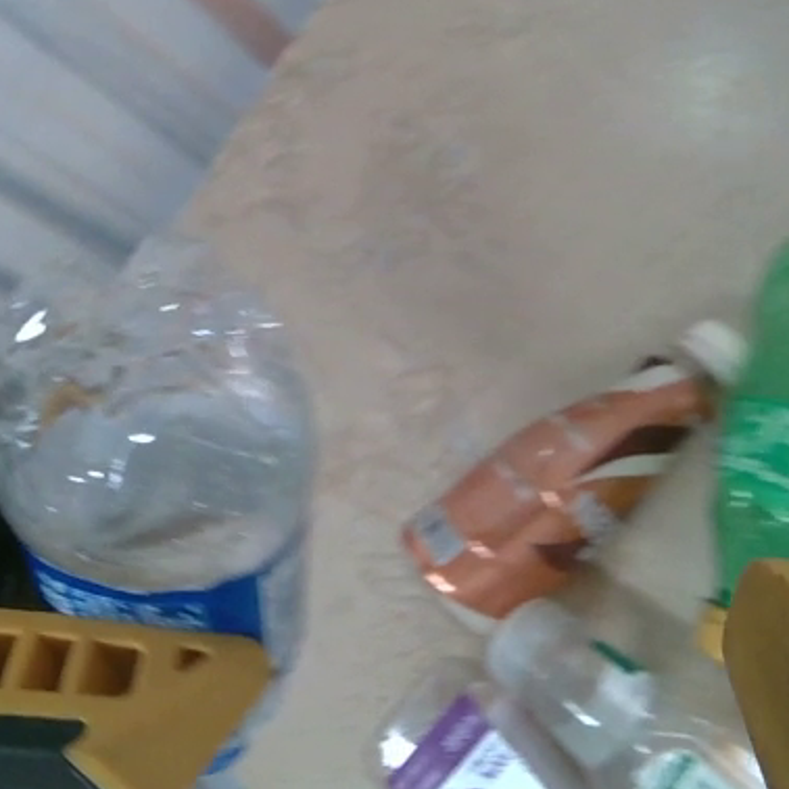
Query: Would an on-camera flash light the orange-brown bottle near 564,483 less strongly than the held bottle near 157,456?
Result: Yes
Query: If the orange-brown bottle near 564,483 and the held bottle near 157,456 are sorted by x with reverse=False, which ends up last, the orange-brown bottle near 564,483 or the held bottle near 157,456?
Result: The orange-brown bottle
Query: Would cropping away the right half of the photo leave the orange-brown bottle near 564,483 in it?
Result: No
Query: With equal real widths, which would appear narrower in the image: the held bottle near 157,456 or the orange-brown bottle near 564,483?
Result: The orange-brown bottle
